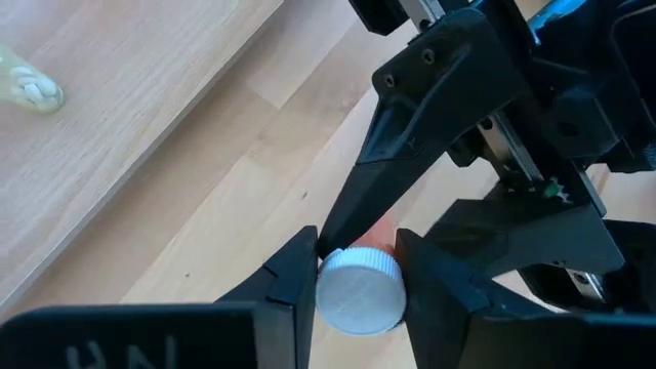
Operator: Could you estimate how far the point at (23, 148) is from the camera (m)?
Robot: approximately 0.204 m
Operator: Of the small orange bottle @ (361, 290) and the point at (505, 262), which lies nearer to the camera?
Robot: the small orange bottle @ (361, 290)
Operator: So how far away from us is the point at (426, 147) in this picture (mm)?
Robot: approximately 105 mm
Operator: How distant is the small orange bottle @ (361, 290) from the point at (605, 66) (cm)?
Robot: approximately 10.0 cm
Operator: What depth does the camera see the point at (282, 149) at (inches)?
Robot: approximately 11.3 in
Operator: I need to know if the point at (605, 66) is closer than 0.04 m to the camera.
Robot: no
